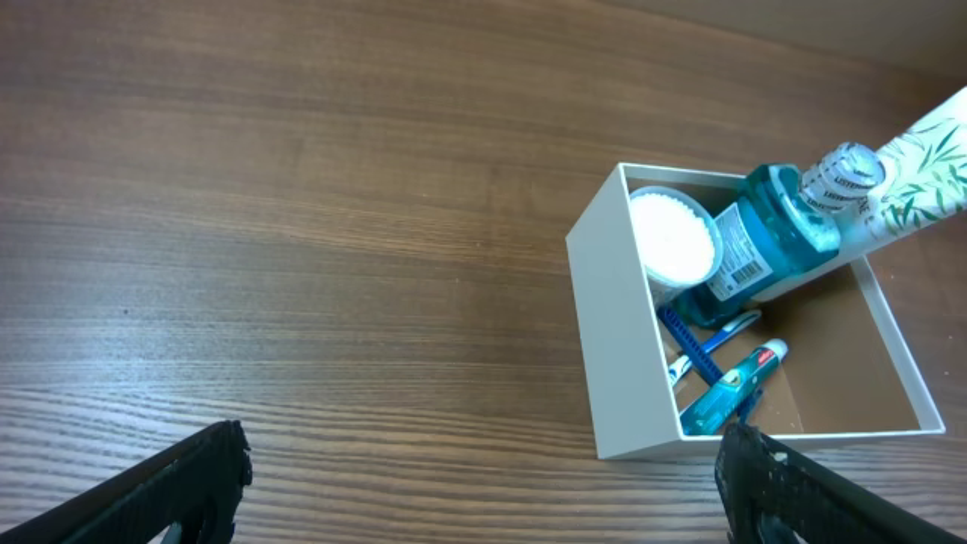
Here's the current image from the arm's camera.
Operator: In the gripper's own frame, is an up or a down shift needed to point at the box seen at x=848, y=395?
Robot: Down.
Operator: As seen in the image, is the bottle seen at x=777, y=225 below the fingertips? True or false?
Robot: False.
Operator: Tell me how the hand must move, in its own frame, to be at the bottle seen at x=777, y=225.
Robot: Right by 193 mm, down by 40 mm, forward by 232 mm.
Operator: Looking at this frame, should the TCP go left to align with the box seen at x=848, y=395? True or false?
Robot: False.
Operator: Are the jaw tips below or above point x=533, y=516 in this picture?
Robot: Above.
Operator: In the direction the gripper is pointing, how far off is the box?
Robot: 210 mm.
